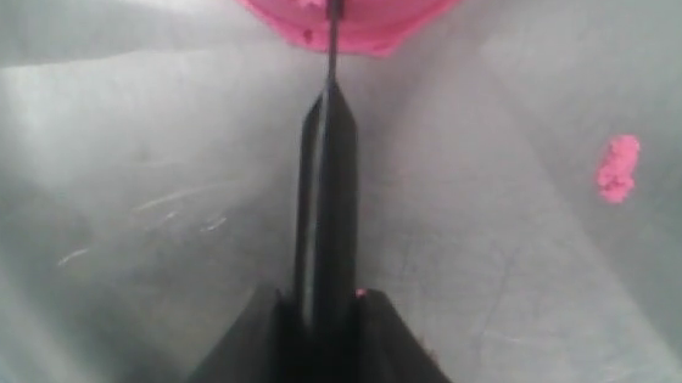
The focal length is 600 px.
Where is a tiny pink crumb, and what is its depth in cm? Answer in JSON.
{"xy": [619, 163], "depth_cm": 13.5}
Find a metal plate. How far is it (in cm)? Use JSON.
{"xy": [118, 113], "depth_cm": 13.8}
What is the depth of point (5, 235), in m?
0.141
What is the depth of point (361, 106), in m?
0.136
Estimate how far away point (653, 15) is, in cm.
13.0
